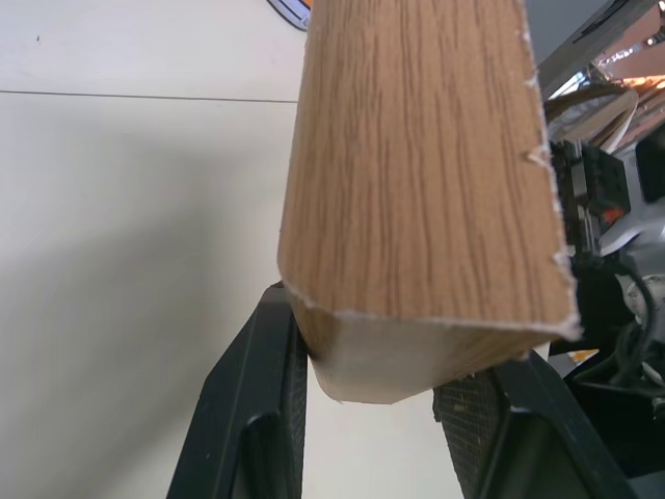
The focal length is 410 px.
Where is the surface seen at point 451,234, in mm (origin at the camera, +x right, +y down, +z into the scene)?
(16, -2, 53)

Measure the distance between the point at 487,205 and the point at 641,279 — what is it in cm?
29.6

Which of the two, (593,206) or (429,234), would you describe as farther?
(593,206)

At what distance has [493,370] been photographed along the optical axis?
0.066 m

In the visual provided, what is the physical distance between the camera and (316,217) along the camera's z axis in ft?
0.183

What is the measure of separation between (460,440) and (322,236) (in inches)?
1.95

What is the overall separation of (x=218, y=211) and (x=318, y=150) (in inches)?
8.30

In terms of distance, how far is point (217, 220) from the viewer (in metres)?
0.254

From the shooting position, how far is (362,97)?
0.060 metres

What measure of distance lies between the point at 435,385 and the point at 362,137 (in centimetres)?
4.9

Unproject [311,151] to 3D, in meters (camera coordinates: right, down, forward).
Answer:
(-0.003, -0.015, 0.059)

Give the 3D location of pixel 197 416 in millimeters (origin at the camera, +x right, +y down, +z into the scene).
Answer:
(-20, 25, 63)

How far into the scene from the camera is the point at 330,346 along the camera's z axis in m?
0.061

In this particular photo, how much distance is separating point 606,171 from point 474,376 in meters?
0.217

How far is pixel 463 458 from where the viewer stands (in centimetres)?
7.5

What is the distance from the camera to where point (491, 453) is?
66mm

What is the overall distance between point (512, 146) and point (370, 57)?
0.082 feet

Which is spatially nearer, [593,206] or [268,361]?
[268,361]

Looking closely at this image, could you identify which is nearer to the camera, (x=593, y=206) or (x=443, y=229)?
(x=443, y=229)

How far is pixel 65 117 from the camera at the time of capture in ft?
0.716

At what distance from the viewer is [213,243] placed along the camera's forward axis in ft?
0.793
